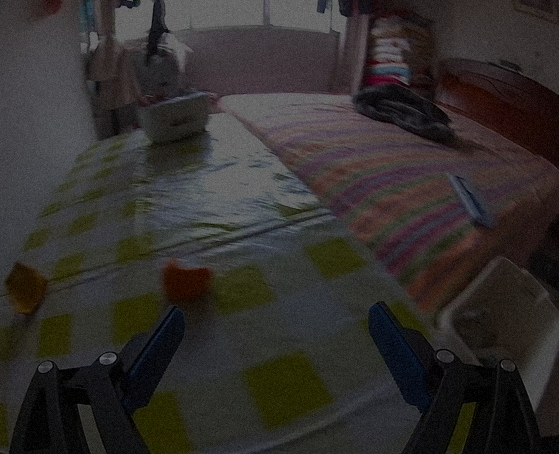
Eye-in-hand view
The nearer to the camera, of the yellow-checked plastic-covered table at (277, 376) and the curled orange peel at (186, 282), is the yellow-checked plastic-covered table.
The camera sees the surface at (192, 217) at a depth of 34.5cm.
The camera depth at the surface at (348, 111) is 92.6cm.
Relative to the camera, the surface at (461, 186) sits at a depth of 38.1cm.
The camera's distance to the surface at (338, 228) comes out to 32.7cm.
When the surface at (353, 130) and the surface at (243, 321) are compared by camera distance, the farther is the surface at (353, 130).
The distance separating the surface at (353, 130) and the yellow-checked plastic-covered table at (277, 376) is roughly 70.1cm.
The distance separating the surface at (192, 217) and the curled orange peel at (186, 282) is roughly 14.6cm.
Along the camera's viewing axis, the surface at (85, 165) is 56.0cm out.
